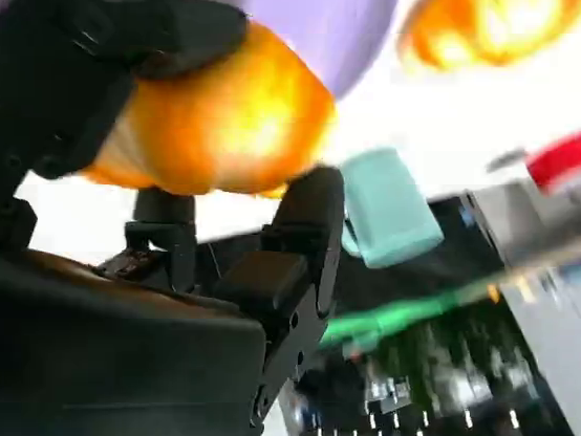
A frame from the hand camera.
Input: Quick check: how far is pixel (338, 5) from pixel (473, 241) in feet?
Output: Best guess: 3.0 ft.
Input: What depth would a depth sensor at the camera report for the plate @ (304, 8) in feet?
Output: 0.7 ft from the camera.
Input: Depth order question: does pixel (543, 340) come after pixel (474, 324) going away from the camera? Write 1 for yes and 0 for no.
Output: 0
